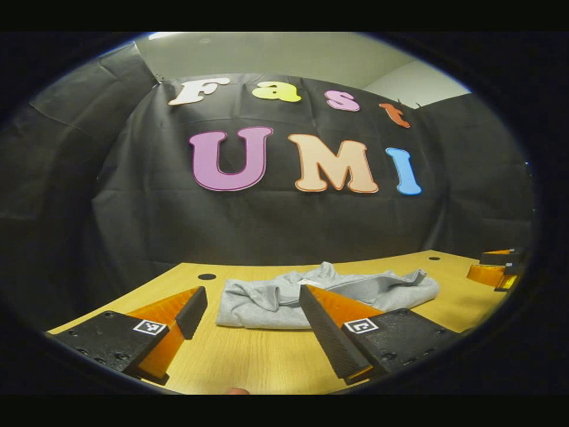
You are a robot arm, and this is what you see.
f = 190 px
[request] Checking: how far is the black cloth wall near <260, 225> from my camera right now? Tell me briefly.
[reply] Its depth is about 60.2 centimetres.
[request] how far away is the spot at pixel <291, 235> from the camera in this shot
Tell me briefly.
[reply] About 61.9 centimetres from the camera.
[request] I need to know if the spot at pixel <364, 160> is closer than 30 centimetres to the camera. (yes/no)
[reply] no
[request] What's the camera depth reading for the spot at pixel <288, 133>? Tell me briefly.
[reply] It's roughly 62.3 centimetres from the lens.
[request] The spot at pixel <415, 248> vs the spot at pixel <147, 123>: is the first one nearer the camera? (yes/no)
[reply] no
[request] The spot at pixel <415, 248> and the black cloth wall near <260, 225>: distance? Tell me briefly.
[reply] 67.7 centimetres
[request] Need depth of the spot at pixel <250, 216> from the camera. Tell me briefly.
[reply] Roughly 59.5 centimetres.
